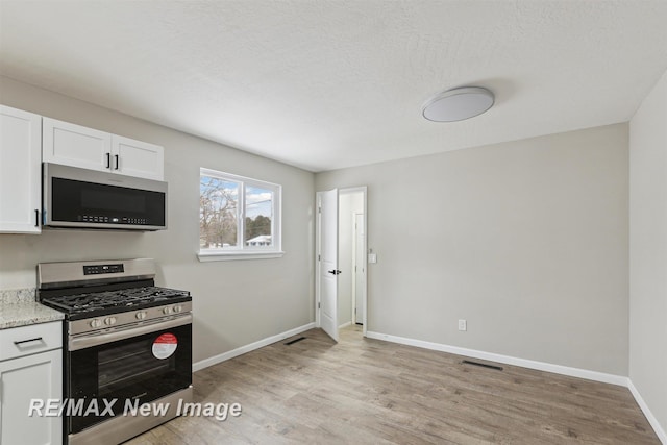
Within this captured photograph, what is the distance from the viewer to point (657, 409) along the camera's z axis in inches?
93.3

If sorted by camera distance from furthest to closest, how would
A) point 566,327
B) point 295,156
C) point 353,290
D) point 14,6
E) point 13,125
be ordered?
point 353,290
point 295,156
point 566,327
point 13,125
point 14,6

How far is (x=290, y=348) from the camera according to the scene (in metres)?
4.18

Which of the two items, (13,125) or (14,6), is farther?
(13,125)

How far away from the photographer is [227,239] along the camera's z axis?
398cm

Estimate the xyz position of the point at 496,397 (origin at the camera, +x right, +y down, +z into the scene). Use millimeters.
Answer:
(1465, 1572, 2900)

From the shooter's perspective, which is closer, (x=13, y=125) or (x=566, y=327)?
(x=13, y=125)

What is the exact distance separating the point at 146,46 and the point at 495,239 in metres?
3.76

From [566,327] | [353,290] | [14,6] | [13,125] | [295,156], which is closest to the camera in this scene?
[14,6]

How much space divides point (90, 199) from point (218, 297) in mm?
1718

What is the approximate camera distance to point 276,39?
184 centimetres

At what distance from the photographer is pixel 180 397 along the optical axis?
8.46 ft

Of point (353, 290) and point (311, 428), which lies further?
point (353, 290)

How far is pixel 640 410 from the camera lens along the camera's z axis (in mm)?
2680

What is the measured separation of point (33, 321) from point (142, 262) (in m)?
1.11

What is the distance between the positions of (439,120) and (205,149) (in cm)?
249

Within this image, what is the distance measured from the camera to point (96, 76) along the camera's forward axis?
7.43 feet

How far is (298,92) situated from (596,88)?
89.0 inches

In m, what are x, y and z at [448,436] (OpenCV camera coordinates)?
(0.83, 1.55, 2.34)

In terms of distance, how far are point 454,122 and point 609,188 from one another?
66.4 inches

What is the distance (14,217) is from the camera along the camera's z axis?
206cm

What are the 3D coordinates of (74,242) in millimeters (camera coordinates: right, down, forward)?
(-2052, 157, 2559)

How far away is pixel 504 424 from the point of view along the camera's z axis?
2.49 metres
